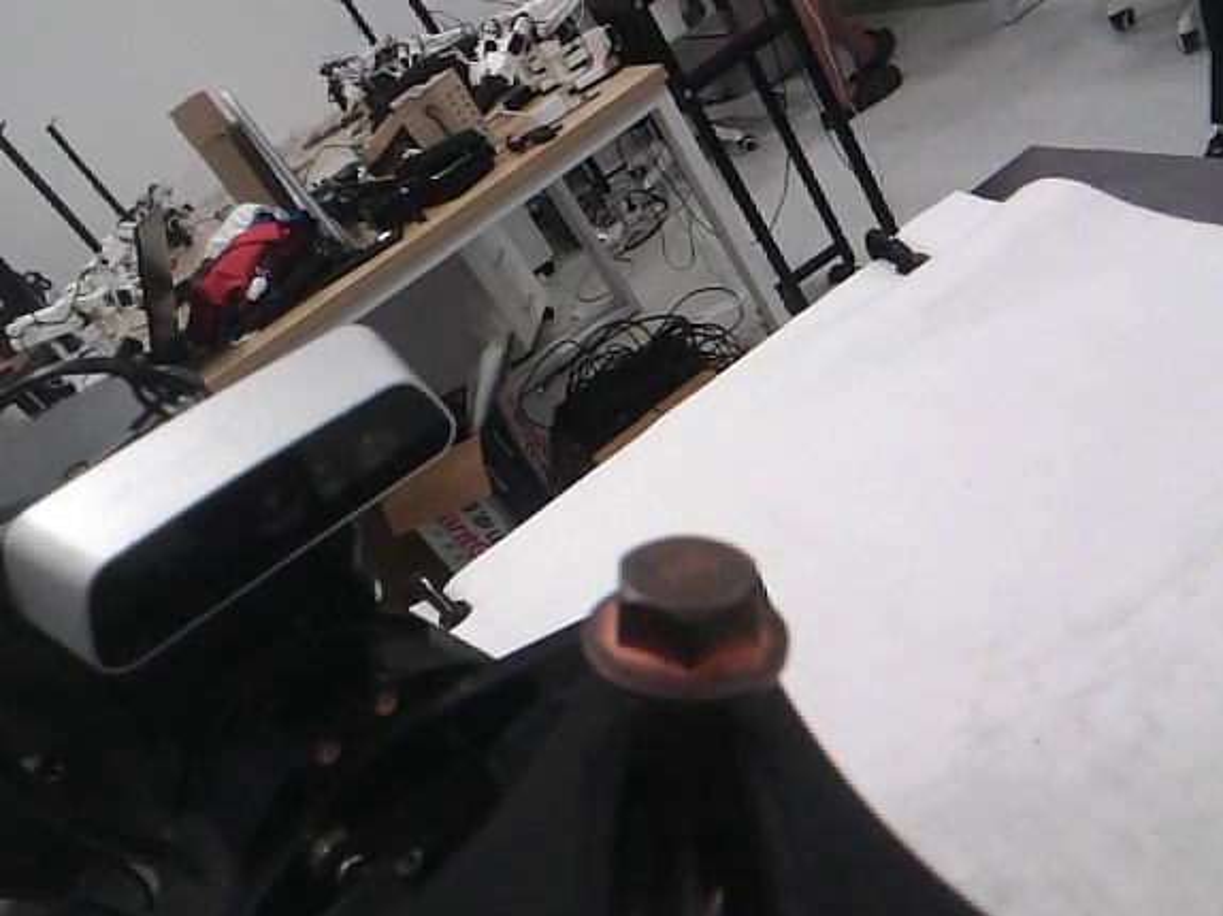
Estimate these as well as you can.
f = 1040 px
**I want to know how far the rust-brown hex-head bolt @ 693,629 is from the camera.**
About 9.8 centimeters

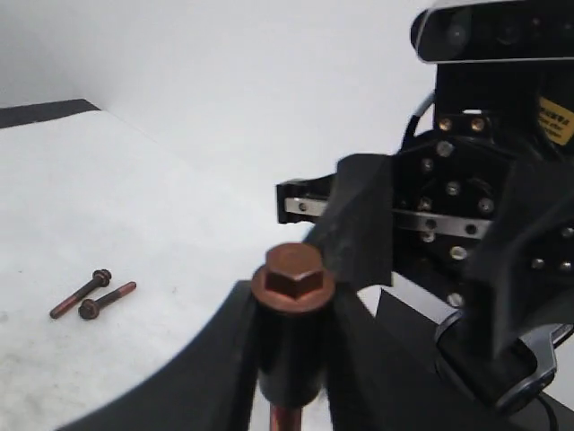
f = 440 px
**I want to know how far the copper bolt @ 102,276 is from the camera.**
About 46.1 centimeters

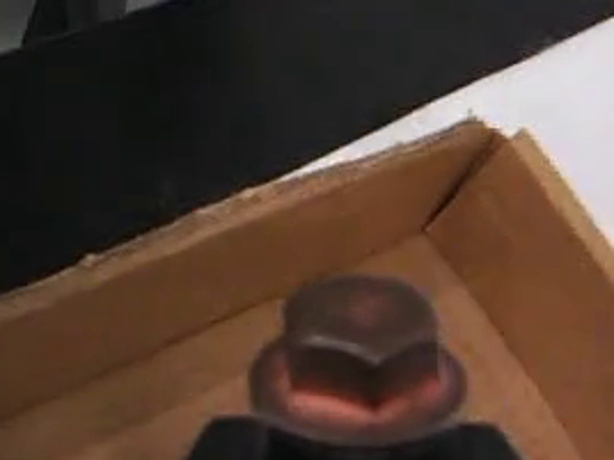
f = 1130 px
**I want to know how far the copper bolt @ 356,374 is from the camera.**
About 10.2 centimeters

